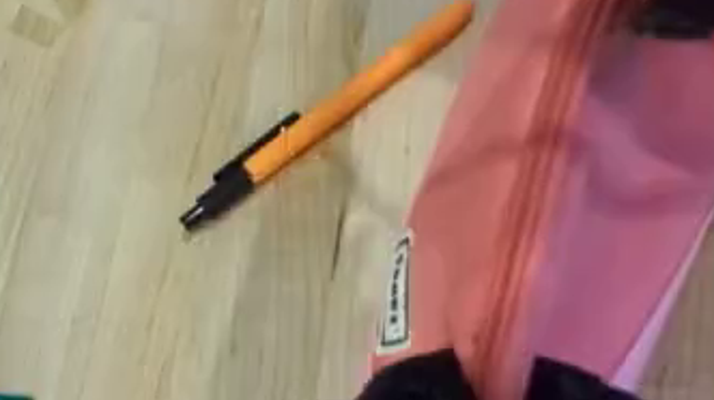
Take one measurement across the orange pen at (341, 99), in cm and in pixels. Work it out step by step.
True span: about 14.4 cm
Opposite edges: (182, 219), (473, 2)
Span in the image = sqrt((473 - 182)^2 + (219 - 2)^2) = 363 px
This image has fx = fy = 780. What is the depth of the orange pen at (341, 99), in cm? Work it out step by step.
Distance = focal length * true span / span in the image = 780 * 14.4 / 363 = 30.9 cm
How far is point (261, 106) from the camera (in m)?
0.324
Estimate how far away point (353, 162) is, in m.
0.306
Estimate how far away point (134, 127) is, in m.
0.335
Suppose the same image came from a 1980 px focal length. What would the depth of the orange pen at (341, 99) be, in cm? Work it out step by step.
Distance = focal length * true span / span in the image = 1980 * 14.4 / 363 = 78.5 cm
